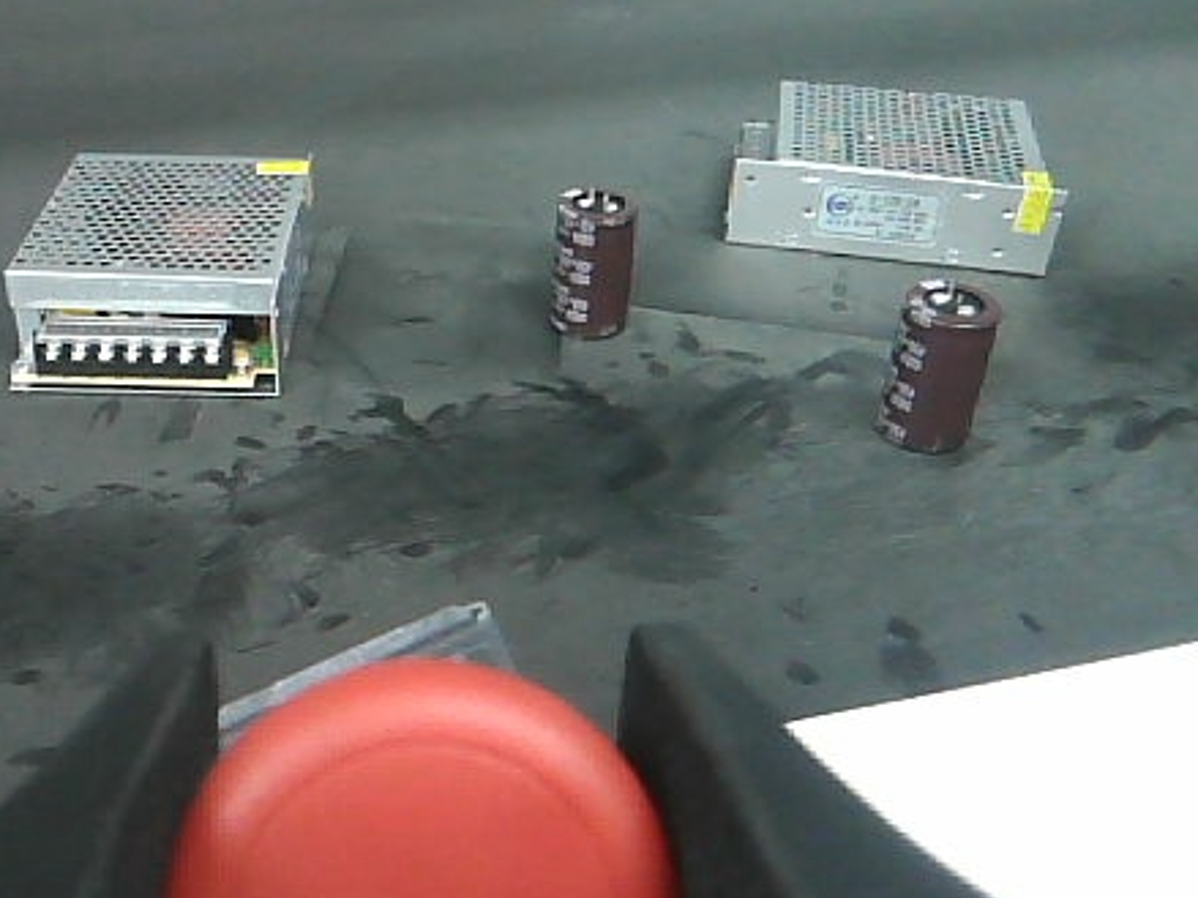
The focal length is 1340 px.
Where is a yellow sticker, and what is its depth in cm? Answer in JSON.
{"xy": [1035, 206], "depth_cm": 54.4}
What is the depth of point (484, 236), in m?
0.591
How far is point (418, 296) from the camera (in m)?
0.547
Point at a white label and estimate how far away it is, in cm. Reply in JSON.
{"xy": [852, 211], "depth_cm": 56.4}
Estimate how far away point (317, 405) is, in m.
0.478
